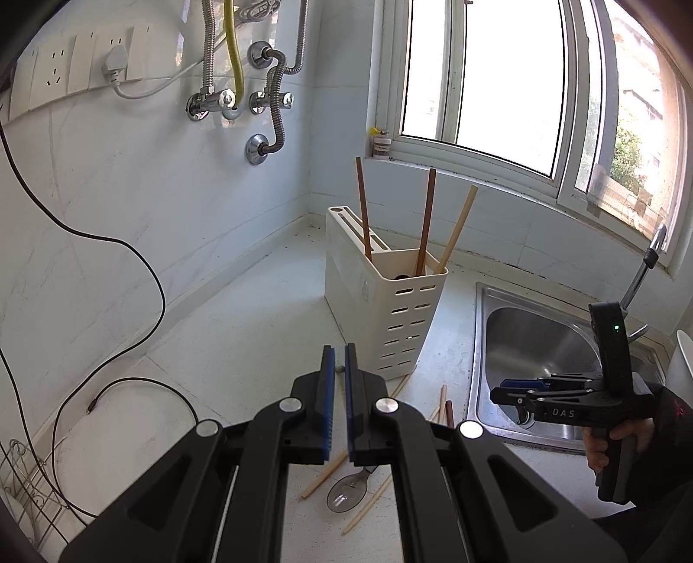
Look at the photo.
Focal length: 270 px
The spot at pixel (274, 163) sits 52.7 centimetres from the camera.
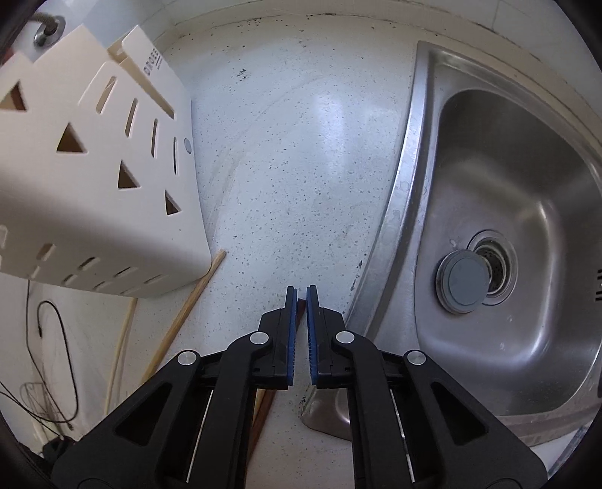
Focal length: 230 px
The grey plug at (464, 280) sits 23.4 centimetres from the camera.
